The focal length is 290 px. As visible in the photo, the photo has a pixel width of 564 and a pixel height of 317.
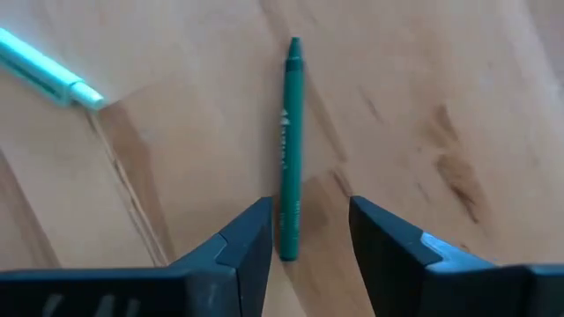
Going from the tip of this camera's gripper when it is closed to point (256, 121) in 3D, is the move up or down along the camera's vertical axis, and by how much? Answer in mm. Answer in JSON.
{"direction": "up", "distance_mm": 34}

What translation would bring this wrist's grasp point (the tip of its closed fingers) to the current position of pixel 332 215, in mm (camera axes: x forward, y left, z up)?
(9, -8, -5)

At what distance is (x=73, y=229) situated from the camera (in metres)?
0.122

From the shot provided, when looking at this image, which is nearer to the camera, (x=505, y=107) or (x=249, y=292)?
(x=249, y=292)

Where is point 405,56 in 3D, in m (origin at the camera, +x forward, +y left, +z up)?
(0.114, -0.047, 0.041)

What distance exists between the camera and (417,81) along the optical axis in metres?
0.114

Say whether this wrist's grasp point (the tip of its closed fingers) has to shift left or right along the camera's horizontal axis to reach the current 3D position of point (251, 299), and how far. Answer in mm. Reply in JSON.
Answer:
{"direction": "left", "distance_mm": 20}

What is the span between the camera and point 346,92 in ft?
0.379

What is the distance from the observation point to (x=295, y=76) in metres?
0.113

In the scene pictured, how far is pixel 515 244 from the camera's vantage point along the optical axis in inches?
4.61

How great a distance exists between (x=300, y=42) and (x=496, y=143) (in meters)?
0.089

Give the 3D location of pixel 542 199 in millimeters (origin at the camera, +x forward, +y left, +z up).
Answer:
(116, -104, -17)

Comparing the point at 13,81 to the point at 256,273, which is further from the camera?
the point at 13,81

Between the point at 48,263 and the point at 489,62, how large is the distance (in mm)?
204

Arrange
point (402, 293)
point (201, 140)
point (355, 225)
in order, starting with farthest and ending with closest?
point (201, 140) > point (355, 225) > point (402, 293)

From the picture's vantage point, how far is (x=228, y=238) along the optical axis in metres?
0.071

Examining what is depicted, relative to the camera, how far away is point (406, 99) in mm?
115

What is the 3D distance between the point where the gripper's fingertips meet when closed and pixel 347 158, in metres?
0.025

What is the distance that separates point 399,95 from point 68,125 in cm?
13.9

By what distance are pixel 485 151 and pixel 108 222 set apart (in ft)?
0.525

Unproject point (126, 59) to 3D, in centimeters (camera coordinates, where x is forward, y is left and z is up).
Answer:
(11.7, 6.7, 4.1)

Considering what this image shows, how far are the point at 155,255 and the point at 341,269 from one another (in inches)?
3.13

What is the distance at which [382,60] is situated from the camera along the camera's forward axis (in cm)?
11.4

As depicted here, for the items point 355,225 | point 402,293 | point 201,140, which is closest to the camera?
point 402,293

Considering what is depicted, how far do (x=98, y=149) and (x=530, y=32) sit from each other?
18.3cm

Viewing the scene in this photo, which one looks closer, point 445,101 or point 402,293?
point 402,293

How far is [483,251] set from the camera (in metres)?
0.117
